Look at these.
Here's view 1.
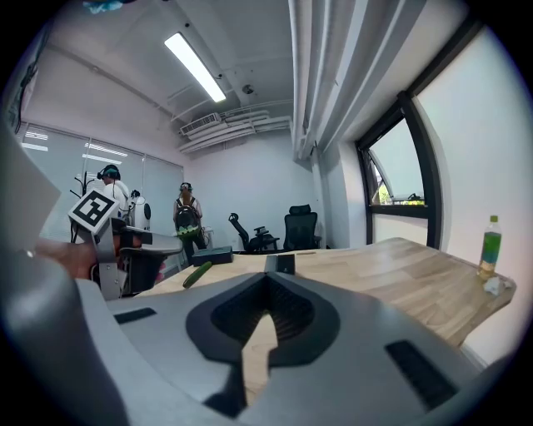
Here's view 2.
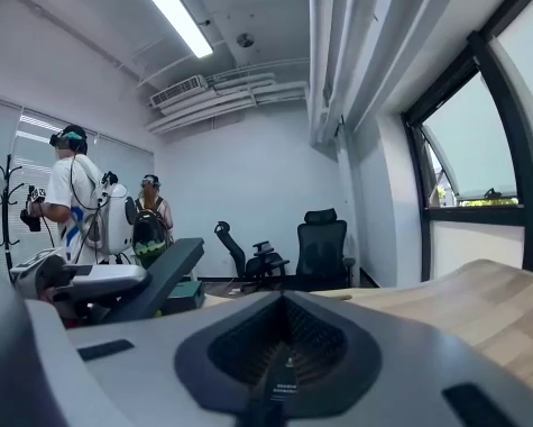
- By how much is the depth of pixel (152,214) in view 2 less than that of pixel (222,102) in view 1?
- 0.66 metres
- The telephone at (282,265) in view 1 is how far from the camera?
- 0.44 metres
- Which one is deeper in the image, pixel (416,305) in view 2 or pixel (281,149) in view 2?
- pixel (281,149) in view 2
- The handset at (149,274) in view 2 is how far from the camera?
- 0.15 metres
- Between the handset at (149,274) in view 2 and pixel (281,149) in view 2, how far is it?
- 2.46 metres
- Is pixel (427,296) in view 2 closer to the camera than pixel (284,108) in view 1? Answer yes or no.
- yes
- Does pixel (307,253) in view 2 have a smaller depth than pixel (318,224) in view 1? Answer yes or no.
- yes
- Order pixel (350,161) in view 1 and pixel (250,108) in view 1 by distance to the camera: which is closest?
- pixel (350,161) in view 1
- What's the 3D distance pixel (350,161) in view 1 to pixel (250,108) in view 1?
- 2.12 metres
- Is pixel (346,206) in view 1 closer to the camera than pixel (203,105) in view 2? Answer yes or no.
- yes
